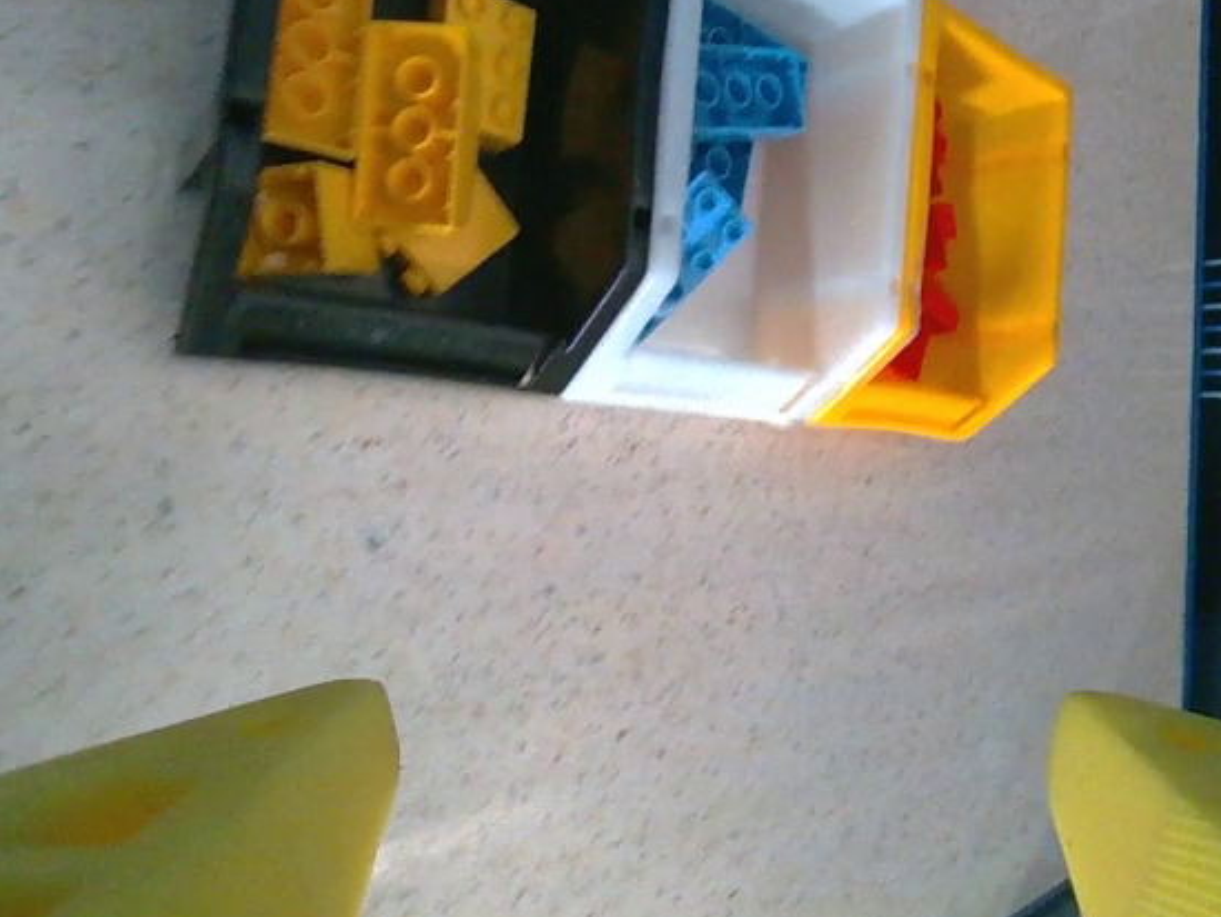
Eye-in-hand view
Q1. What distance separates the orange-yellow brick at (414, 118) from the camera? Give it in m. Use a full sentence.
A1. From the lens, the orange-yellow brick at (414, 118) is about 0.268 m away.

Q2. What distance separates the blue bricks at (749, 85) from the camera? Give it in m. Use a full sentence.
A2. From the lens, the blue bricks at (749, 85) is about 0.335 m away.

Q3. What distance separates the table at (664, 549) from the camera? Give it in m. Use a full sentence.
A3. From the lens, the table at (664, 549) is about 0.375 m away.

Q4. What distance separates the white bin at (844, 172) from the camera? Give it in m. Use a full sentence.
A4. From the lens, the white bin at (844, 172) is about 0.363 m away.

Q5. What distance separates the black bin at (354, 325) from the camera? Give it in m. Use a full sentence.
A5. From the lens, the black bin at (354, 325) is about 0.254 m away.

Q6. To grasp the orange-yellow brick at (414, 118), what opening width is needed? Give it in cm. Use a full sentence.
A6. The physical width of the orange-yellow brick at (414, 118) comes out to 3.6 cm.

